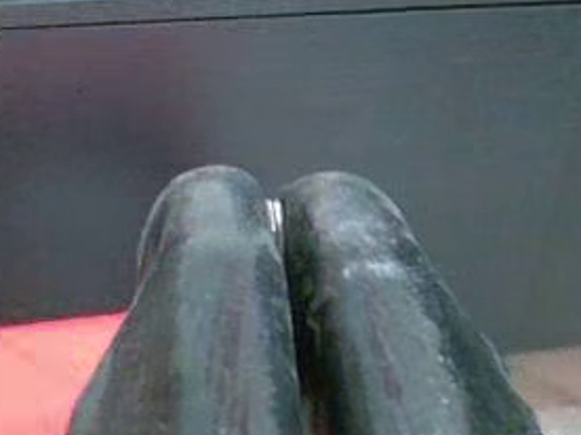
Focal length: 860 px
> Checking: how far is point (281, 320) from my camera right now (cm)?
6.8
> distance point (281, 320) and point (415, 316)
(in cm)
1.0
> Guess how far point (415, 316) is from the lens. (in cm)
6.8
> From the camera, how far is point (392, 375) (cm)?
6.2
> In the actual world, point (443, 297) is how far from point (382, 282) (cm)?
0.5
